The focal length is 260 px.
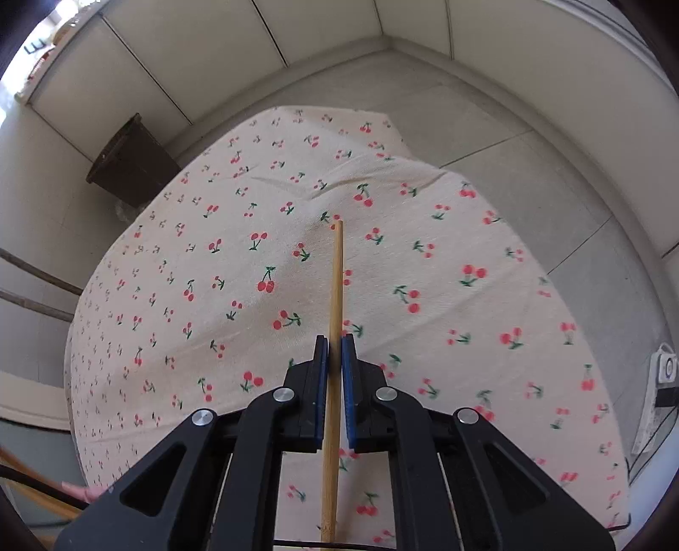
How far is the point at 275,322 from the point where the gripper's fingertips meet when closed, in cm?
3.9

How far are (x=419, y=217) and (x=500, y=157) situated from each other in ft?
1.558

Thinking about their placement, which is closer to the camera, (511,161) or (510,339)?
(510,339)

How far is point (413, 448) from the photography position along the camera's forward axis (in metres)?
0.051

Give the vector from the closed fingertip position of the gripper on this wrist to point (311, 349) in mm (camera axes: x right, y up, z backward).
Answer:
(-14, -1, -9)

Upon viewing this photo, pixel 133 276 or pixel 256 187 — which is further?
pixel 133 276

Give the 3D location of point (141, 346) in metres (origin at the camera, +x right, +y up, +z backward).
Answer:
(-0.163, -0.056, -0.170)

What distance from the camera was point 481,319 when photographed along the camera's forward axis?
11.9 centimetres

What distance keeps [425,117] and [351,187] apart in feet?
1.801

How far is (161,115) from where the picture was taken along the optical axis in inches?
24.78

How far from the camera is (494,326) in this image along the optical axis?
4.55 inches

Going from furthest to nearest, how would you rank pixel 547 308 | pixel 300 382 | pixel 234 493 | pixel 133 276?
pixel 133 276 > pixel 547 308 > pixel 300 382 > pixel 234 493

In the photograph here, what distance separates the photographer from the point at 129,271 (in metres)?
0.209

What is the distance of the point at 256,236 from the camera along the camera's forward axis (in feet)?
0.511

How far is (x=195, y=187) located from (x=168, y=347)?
0.144 m

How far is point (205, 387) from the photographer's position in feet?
0.485

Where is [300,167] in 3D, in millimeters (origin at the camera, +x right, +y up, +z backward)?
(-25, 79, -170)

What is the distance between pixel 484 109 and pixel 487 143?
0.156m

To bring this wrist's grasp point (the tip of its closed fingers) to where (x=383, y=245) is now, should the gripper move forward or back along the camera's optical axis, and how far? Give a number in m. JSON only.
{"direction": "forward", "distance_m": 0.020}

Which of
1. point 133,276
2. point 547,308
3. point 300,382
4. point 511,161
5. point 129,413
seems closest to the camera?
point 300,382

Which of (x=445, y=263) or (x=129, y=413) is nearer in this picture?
(x=445, y=263)

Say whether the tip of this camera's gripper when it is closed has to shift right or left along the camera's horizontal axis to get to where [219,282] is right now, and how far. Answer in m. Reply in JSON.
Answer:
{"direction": "left", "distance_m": 0.073}

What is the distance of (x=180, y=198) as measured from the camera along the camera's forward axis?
211 mm

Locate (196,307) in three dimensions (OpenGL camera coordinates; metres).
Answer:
(-0.090, -0.018, -0.152)

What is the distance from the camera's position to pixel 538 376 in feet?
0.322

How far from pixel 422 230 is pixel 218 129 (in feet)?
3.201

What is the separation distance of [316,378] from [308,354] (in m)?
0.053
